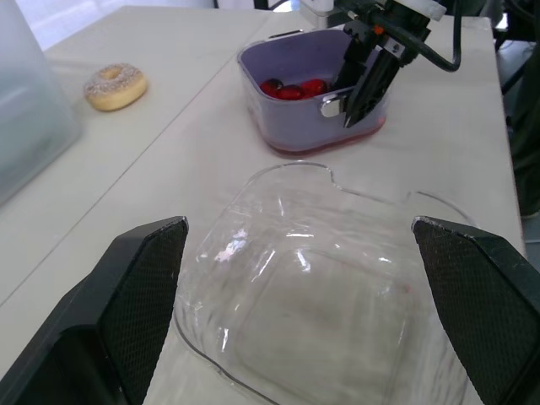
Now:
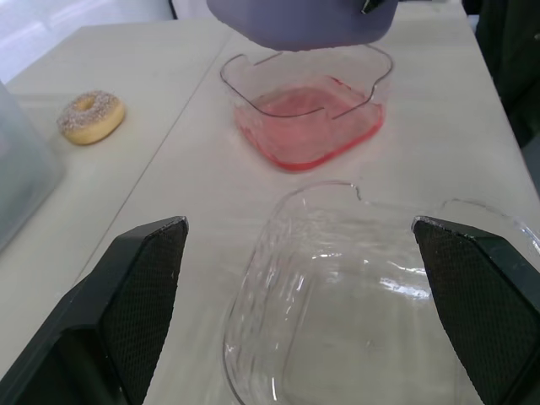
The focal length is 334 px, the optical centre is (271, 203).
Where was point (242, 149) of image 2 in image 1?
[246, 131]
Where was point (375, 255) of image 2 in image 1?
[348, 242]
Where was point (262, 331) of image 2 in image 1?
[226, 293]
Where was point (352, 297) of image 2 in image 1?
[316, 276]
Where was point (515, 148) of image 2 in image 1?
[508, 162]
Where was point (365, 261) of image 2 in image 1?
[337, 245]
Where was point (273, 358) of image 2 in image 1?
[231, 318]
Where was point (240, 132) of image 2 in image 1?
[247, 115]
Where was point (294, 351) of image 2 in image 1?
[251, 315]
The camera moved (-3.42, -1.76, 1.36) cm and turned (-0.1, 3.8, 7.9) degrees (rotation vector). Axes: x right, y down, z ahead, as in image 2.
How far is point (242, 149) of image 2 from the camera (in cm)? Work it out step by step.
Match in image 1: (246, 131)
Lens distortion: small
Without the rotation = (246, 131) rotated by (0.1, -3.8, -7.9) degrees = (214, 135)
Shift in x = 214 − 242 = -28 px
Pixels from centre = 214 − 271 = -57 px
Depth = (focal length × move right − pixels from centre × move ahead) / shift = (334 × (-3.42) − (-57) × 1.36) / (-28) = (-1142.28 − (-77.52)) / (-28) = -1064.76 / (-28) = 38.0 cm
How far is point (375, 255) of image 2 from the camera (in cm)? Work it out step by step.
Match in image 1: (348, 242)
Lens distortion: small
Without the rotation = (348, 242) rotated by (0.1, -3.8, -7.9) degrees = (330, 232)
Shift in x = 330 − 375 = -45 px
Pixels from centre = 330 − 271 = 59 px
Depth = (focal length × move right − pixels from centre × move ahead) / shift = (334 × (-3.42) − 59 × 1.36) / (-45) = (-1142.28 − 80.24) / (-45) = -1222.52 / (-45) = 27.2 cm
